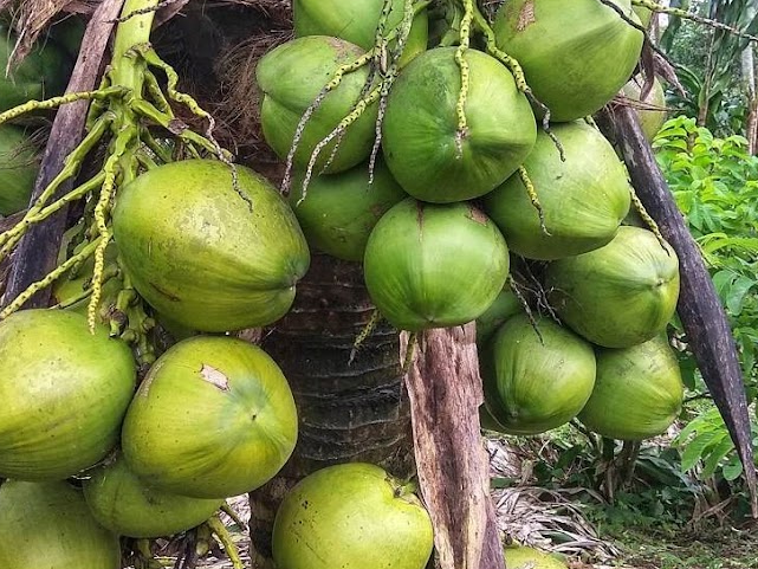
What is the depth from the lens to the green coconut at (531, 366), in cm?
132.8
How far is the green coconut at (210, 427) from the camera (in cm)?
105.9
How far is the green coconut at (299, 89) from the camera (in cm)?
109.0
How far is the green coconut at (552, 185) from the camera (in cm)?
111.8
